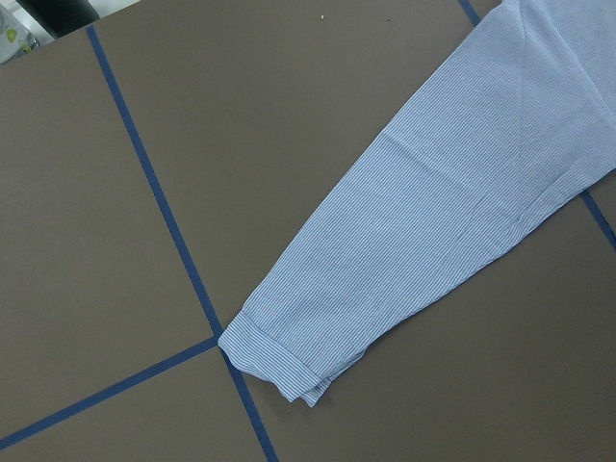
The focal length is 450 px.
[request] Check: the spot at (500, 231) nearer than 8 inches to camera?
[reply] Nope
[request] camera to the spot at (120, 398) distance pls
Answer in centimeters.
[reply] 45.0 centimeters
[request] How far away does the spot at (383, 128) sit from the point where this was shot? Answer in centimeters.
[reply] 48.7 centimeters
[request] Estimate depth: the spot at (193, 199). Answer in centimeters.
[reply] 48.3 centimeters
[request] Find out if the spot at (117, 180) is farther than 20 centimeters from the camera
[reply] Yep
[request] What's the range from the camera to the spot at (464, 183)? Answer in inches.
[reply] 18.5 inches
